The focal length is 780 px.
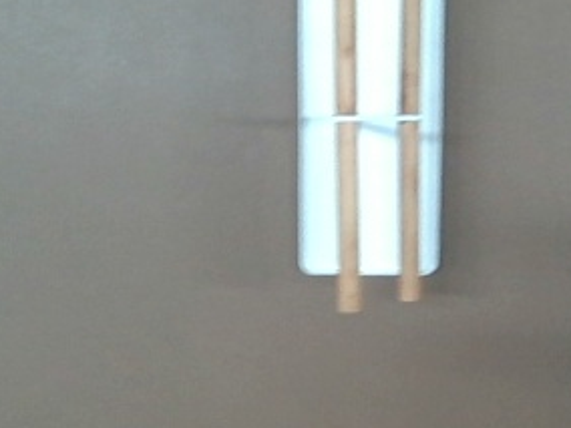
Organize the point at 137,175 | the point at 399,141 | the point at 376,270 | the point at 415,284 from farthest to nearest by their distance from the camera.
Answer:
the point at 137,175 > the point at 376,270 > the point at 399,141 > the point at 415,284

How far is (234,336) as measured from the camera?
0.628 meters

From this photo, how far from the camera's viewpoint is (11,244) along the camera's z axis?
25.12 inches

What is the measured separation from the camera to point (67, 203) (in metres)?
0.630

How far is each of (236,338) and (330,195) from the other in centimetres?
13.8

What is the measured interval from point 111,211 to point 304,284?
160mm

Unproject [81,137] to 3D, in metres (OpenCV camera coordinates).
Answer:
(-0.155, -0.058, 0.624)

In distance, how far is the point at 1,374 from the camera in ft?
2.133

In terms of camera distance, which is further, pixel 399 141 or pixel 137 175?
pixel 137 175

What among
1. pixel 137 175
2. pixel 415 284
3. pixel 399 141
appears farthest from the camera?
pixel 137 175

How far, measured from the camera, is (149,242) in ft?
2.057

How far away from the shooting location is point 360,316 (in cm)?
61.6

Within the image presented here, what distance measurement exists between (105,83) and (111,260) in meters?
0.137

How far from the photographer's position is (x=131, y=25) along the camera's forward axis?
0.611m

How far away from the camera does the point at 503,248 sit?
599 millimetres

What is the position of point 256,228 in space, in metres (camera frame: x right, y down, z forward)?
(-0.021, 0.011, 0.617)

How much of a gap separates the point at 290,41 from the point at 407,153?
0.152 metres

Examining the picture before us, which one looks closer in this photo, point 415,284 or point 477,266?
point 415,284

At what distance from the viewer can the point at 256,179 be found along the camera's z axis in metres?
0.613

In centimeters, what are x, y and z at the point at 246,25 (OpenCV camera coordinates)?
(-2.8, -14.2, 60.2)

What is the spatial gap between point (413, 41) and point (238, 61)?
162 mm

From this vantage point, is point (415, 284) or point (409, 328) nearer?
point (415, 284)

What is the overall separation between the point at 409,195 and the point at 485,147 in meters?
0.120
